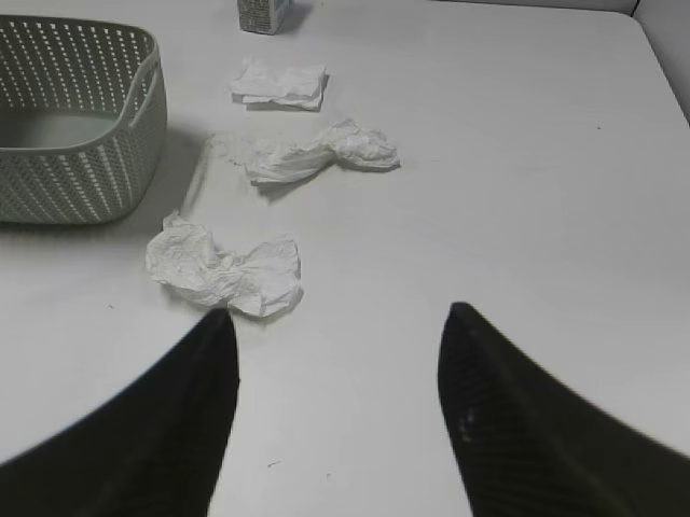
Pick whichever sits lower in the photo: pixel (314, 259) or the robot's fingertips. the robot's fingertips
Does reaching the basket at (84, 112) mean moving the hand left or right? left
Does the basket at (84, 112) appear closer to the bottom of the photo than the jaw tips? no
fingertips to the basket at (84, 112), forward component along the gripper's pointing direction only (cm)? 38.0 centimeters
